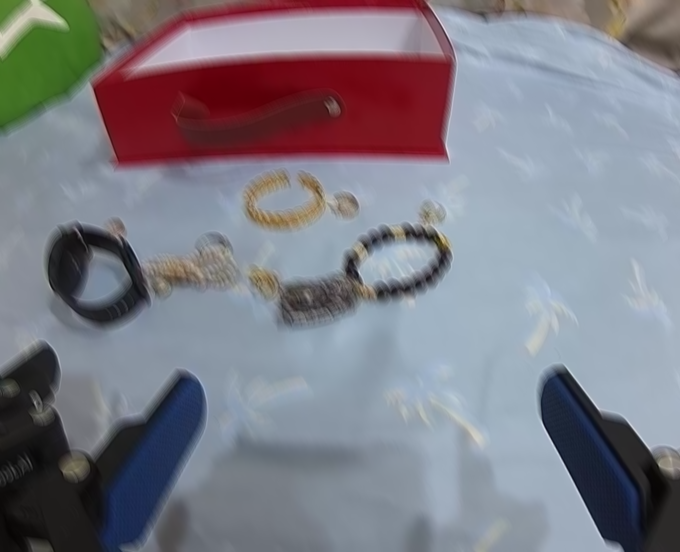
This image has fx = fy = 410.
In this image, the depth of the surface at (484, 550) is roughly 14.8 centimetres.
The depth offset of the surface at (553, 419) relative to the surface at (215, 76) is -20.3 centimetres.
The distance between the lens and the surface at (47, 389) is 12.4 centimetres.
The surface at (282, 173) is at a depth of 32.3 centimetres.
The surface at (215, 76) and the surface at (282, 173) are 10.0 centimetres apart.
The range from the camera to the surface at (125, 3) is 55.7 centimetres.
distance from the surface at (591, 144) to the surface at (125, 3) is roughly 77.1 centimetres
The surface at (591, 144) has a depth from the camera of 36.7 centimetres.
